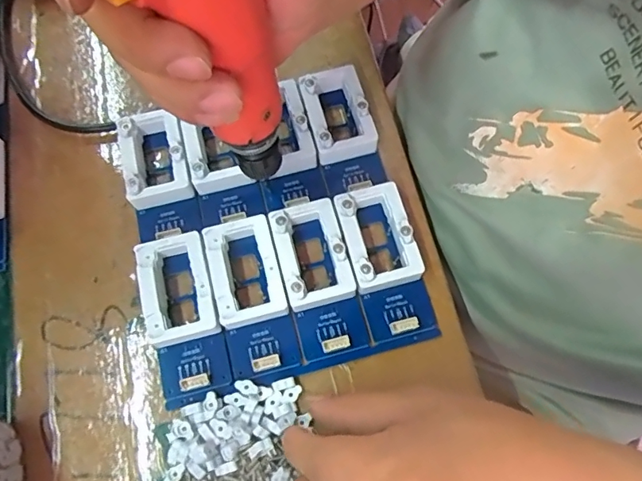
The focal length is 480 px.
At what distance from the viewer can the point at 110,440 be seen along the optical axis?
0.27 meters

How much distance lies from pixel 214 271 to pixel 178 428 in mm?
88

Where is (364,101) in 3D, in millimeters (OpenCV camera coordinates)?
(28, -90, 316)

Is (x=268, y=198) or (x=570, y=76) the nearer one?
(x=570, y=76)

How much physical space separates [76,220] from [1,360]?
0.10 meters

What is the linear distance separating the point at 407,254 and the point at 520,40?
0.13 metres

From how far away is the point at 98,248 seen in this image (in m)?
0.31

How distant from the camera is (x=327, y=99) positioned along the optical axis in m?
0.34

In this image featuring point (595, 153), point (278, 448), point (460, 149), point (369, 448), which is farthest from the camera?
point (460, 149)

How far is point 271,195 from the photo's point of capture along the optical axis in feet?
1.03

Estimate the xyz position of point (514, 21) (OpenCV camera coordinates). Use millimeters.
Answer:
(109, -124, 274)

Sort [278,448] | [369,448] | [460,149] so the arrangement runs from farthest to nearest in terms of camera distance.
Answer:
[460,149] → [278,448] → [369,448]

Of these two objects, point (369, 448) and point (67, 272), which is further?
point (67, 272)

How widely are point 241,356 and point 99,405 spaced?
85 mm

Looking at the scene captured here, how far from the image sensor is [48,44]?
1.176 ft

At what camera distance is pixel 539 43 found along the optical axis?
26.1 cm

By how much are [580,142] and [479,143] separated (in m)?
0.06

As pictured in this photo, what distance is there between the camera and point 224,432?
0.859 feet

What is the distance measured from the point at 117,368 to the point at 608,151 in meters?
0.29

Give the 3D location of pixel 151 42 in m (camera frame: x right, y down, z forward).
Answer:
(-0.058, -0.067, 0.164)

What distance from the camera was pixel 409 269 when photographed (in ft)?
0.92

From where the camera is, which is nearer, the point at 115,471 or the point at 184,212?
the point at 115,471

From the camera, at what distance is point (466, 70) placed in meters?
0.29
